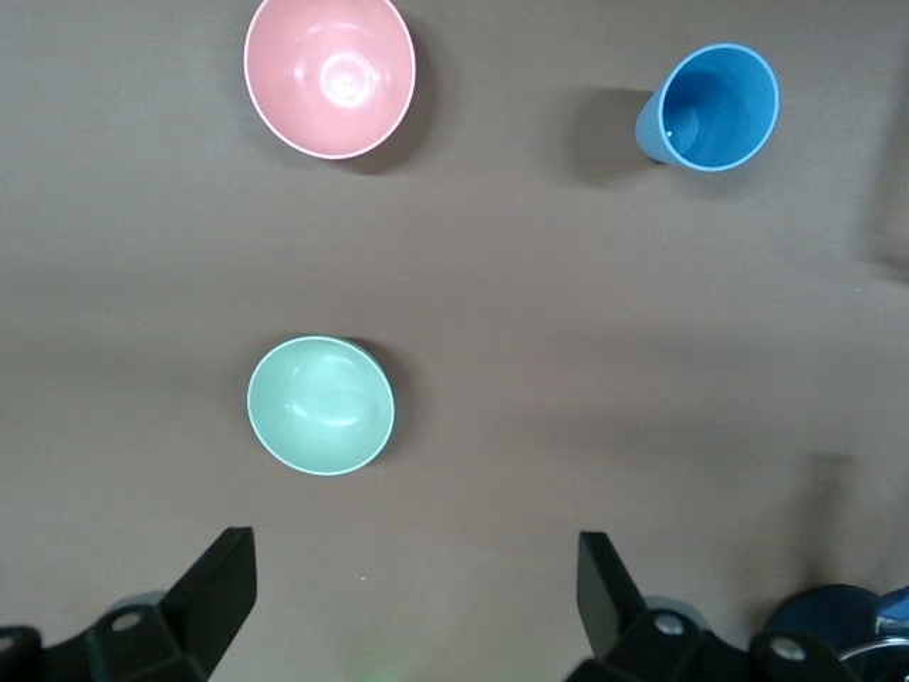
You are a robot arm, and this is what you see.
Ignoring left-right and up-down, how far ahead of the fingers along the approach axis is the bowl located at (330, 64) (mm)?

Projected onto the approach axis, the distance from the fingertips to the bowl located at (330, 64) comes to 333 mm.

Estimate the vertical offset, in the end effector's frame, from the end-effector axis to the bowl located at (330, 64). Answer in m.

The gripper's vertical error to the bowl located at (330, 64), expressed in its own frame, is 0.260 m up.

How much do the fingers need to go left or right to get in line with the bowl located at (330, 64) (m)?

In the left-right direction, the bowl located at (330, 64) is displaced from the claw by 0.095 m to the left.

